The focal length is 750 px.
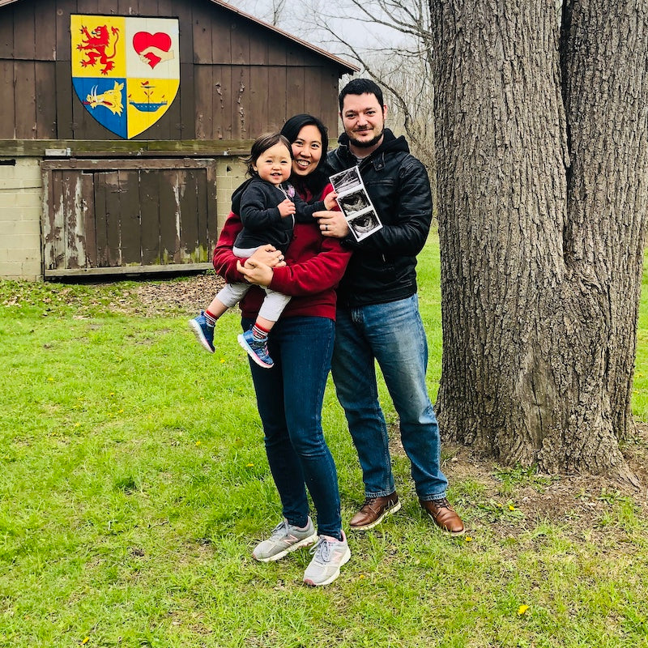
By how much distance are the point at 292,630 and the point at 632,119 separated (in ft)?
10.1

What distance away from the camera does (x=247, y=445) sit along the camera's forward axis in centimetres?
508

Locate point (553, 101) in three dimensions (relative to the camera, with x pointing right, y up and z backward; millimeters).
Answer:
(1215, 1176, -3969)

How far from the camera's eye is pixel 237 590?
338 centimetres

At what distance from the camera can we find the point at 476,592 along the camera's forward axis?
3.29 metres

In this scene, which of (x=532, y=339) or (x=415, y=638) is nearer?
(x=415, y=638)

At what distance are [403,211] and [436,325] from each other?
5834 mm

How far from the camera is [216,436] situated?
210 inches

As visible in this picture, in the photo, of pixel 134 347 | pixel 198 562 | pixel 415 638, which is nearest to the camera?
pixel 415 638

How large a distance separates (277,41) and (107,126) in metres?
3.09

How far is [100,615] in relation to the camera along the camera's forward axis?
323cm

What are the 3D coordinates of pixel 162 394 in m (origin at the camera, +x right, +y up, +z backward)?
(-1.36, -0.59, -6.29)

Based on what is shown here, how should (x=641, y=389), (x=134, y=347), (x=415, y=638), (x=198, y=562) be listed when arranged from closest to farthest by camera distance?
(x=415, y=638) < (x=198, y=562) < (x=641, y=389) < (x=134, y=347)

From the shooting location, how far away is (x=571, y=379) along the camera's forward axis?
3977 mm

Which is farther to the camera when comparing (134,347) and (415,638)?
(134,347)

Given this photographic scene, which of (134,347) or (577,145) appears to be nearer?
(577,145)

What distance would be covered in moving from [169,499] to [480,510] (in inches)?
68.8

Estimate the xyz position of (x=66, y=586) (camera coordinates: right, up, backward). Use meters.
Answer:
(-1.18, -1.20, -3.44)

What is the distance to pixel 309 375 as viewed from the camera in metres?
3.29

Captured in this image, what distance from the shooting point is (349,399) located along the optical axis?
3.81 m

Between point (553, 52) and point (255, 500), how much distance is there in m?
2.91

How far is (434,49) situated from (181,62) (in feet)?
27.7

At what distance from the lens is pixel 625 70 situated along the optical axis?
3.98m
